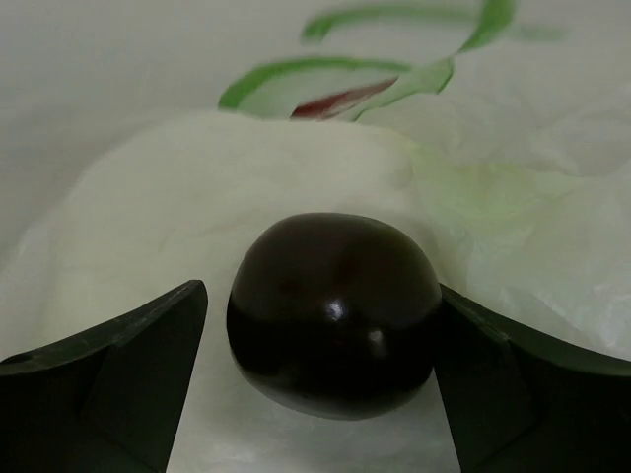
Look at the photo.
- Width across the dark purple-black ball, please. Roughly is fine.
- Approximately 64 millimetres
